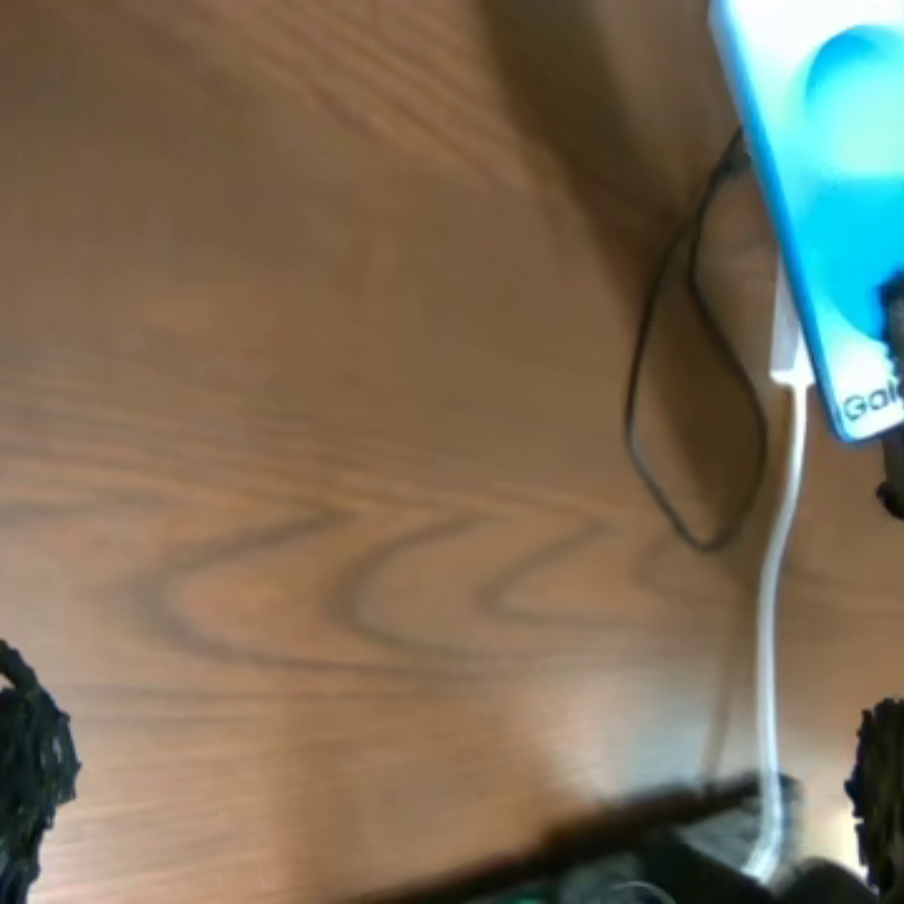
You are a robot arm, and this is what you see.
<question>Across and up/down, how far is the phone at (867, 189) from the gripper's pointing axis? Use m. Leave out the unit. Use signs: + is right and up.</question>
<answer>(0.131, 0.033)</answer>
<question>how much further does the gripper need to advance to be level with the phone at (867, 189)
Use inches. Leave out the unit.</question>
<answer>8.0</answer>
